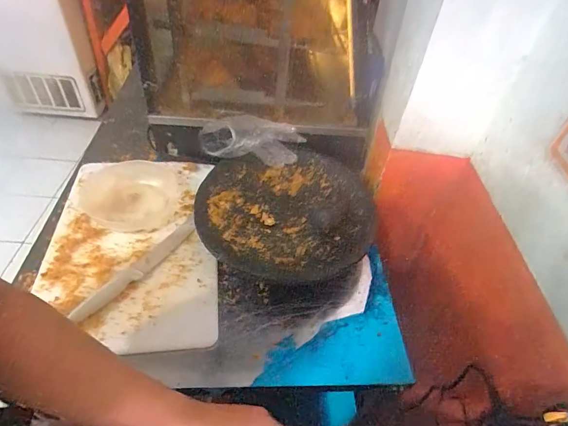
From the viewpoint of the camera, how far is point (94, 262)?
0.629m

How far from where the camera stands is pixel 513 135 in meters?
0.573

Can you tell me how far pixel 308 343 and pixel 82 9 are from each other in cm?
196.2

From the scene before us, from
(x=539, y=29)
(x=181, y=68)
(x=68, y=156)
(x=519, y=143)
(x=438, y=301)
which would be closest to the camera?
(x=539, y=29)

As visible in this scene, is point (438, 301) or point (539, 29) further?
point (438, 301)

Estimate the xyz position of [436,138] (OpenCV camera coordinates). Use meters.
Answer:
(0.281, -0.138, 0.666)

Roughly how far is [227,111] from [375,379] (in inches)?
22.37

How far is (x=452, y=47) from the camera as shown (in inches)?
20.06

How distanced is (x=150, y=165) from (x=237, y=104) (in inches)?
8.93

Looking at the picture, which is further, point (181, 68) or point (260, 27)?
point (181, 68)

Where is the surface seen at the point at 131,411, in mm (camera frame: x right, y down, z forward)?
(-150, 196, 356)

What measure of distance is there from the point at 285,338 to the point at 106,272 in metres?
0.323

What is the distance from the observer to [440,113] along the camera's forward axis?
62.4cm

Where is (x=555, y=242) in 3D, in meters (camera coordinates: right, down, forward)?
(0.351, 0.038, 0.468)

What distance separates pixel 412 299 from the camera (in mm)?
823

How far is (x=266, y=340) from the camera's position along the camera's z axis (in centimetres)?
57.8

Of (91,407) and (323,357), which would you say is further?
(323,357)

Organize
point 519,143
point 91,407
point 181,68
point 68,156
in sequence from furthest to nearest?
point 68,156, point 181,68, point 519,143, point 91,407

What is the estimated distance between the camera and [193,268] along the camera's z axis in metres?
0.641

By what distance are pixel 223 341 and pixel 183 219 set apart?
0.255 m

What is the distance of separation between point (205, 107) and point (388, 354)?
0.588m

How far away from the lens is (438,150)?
0.677 metres

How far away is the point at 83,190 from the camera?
0.745 meters
